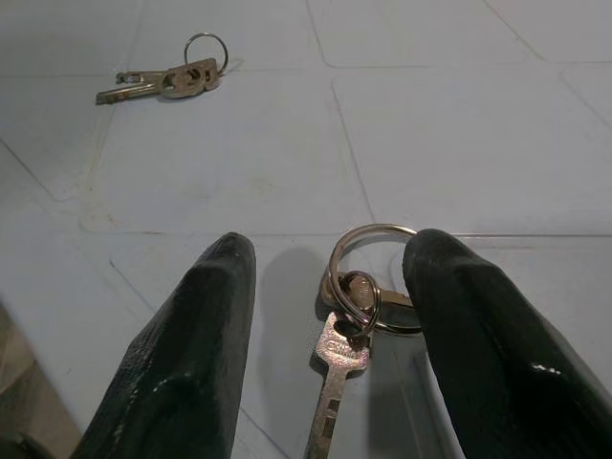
How long would a straight line from pixel 86,397 to pixel 45,155 be, in cm?
Answer: 11.0 cm
Given 5 cm, is the ringed keys @ 356,316 nearer the camera than that?
Answer: no
